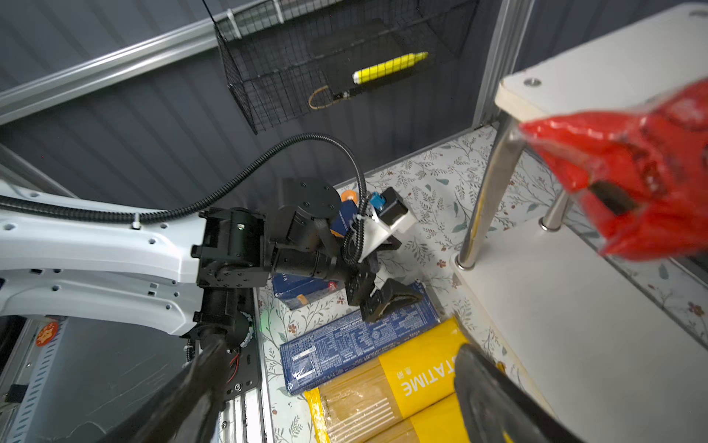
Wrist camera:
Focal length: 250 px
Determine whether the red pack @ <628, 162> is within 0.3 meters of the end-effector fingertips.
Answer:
yes
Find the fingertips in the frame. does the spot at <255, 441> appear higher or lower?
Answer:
In the frame, the spot at <255, 441> appears lower than the fingertips.
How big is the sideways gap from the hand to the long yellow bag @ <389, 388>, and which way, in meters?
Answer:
From here, 0.067 meters to the right.
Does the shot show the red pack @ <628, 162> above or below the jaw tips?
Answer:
In the shot, the red pack @ <628, 162> is above the jaw tips.
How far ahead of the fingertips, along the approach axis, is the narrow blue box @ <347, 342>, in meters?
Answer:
0.219 meters more.
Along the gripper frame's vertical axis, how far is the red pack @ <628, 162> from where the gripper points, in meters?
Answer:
The up/down offset of the red pack @ <628, 162> from the tool axis, in the gripper frame, is 0.060 meters up.
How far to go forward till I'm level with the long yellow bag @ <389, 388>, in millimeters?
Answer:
The long yellow bag @ <389, 388>: 162 millimeters.
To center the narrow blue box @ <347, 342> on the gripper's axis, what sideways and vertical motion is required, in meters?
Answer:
It's 0.005 meters to the right and 0.267 meters down in the gripper's frame.
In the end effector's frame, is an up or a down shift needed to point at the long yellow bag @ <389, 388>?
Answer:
In the gripper's own frame, the vertical direction toward the long yellow bag @ <389, 388> is down.
